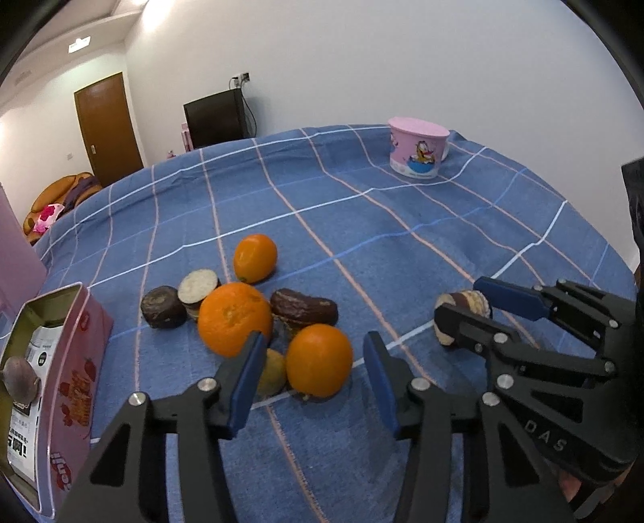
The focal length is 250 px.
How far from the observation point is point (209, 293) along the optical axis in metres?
0.14

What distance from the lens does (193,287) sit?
15.5cm

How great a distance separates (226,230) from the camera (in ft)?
0.83

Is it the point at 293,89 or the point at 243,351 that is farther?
the point at 293,89

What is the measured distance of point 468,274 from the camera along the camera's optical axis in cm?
17.7

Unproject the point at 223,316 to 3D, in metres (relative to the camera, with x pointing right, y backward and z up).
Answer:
(-0.051, -0.128, -0.023)

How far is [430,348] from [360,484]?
93 mm

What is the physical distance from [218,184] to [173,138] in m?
2.76

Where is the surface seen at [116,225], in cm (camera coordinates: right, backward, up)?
(-30.8, -28.5, 7.7)

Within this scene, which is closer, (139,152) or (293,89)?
(293,89)

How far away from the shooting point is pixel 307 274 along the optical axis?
196 mm

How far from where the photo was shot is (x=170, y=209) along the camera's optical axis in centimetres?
30.3

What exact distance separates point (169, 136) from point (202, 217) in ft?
9.67

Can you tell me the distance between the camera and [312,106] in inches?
42.93

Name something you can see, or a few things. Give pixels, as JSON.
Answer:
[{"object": "pink tin box", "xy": [76, 362]}]

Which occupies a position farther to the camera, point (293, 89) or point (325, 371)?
point (293, 89)

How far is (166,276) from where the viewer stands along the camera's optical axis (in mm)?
206

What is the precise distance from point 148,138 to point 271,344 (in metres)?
4.02
